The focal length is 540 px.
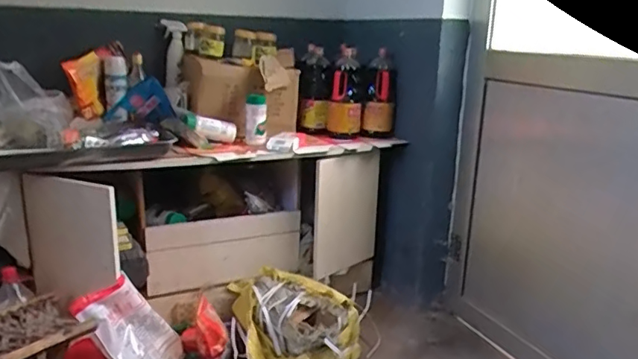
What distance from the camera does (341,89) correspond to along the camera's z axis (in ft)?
5.508

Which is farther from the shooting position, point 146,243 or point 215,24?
point 215,24

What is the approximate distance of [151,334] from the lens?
1.351m

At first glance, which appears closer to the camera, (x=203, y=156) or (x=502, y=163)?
(x=203, y=156)

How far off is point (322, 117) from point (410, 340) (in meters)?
0.738

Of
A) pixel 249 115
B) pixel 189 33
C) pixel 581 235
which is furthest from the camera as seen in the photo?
pixel 189 33

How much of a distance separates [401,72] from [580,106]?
0.568 metres

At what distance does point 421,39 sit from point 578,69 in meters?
0.486

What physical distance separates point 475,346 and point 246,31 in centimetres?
119.7

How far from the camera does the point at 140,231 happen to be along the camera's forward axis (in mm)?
1488

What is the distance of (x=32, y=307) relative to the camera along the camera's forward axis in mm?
1212

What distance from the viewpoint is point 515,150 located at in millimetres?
1515

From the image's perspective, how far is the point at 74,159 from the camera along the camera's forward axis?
1.290m

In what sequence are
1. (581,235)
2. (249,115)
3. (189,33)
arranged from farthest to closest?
(189,33) → (249,115) → (581,235)

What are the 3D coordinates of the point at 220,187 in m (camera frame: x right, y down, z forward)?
(-0.283, 0.023, 1.572)

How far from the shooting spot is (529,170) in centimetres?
149.4

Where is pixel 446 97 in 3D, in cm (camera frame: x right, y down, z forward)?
(38.4, -24.8, 163.3)

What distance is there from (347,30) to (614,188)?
3.225 ft

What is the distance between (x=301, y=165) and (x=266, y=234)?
9.26 inches

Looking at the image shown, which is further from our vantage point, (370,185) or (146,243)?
(370,185)

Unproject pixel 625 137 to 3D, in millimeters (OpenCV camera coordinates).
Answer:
(701, -96, 1243)

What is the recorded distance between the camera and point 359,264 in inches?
70.90

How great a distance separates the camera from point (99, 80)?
5.528 feet
